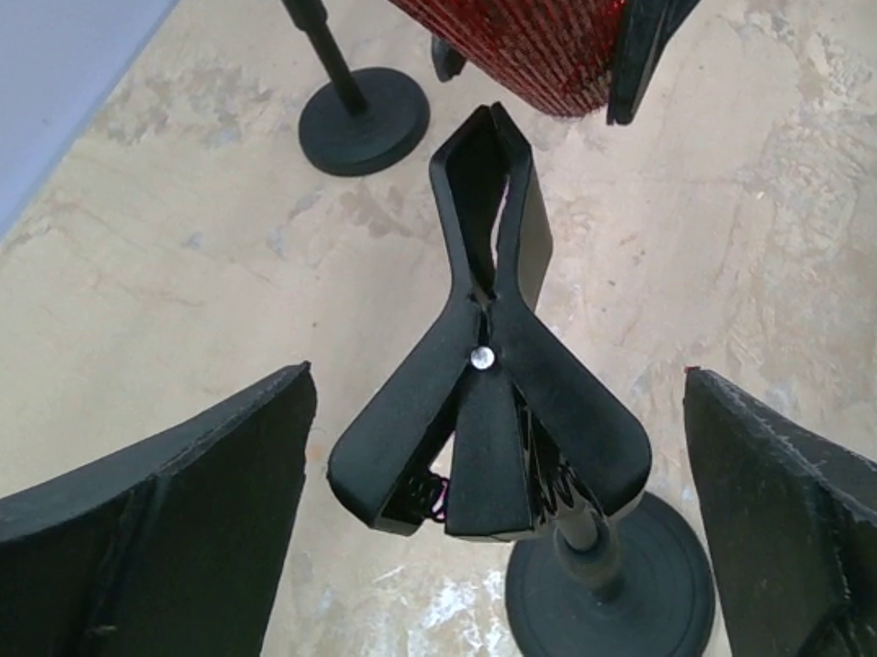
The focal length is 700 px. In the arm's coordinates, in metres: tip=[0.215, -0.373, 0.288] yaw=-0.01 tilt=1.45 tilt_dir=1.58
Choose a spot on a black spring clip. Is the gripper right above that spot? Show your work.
Black spring clip: pixel (494, 365)
Spot straight below the gripper: (498, 386)
Error right in the image ≈ 0.007 m
Error up in the image ≈ -0.012 m (as if seen from straight overhead; perspective puts the point's pixel above the landing spot)
Image right, in the arm's axes = (cos(yaw), sin(yaw)) = (cos(-0.01), sin(-0.01)) = (1.000, -0.010)
Image up, in the arm's axes = (-sin(yaw), cos(yaw)) = (0.010, 1.000)
Move = error right × image right + error up × image up = 0.007 × (1.000, -0.010) + (-0.012) × (0.010, 1.000) = (0.007, -0.012) m
Target = tip + move = (0.215, -0.373) + (0.007, -0.012) = (0.222, -0.385) m
Length of the move = √(0.007² + (-0.012)²) = 0.014 m
Lined up (within 0.02 m)? 0.014 < 0.02, so yes
